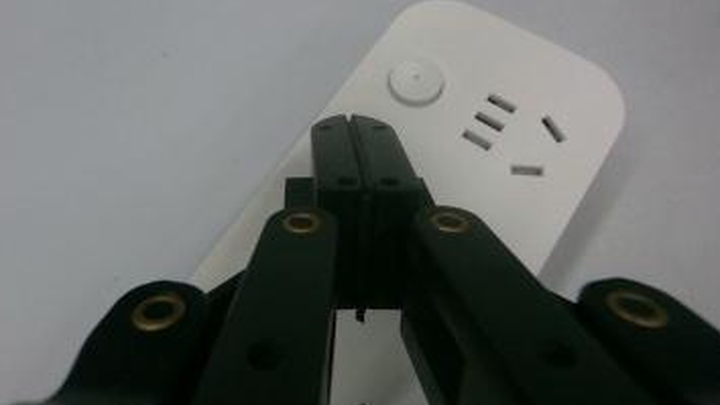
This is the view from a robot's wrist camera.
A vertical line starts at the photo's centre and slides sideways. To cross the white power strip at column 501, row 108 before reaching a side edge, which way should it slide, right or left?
right
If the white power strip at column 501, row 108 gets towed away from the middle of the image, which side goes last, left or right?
left
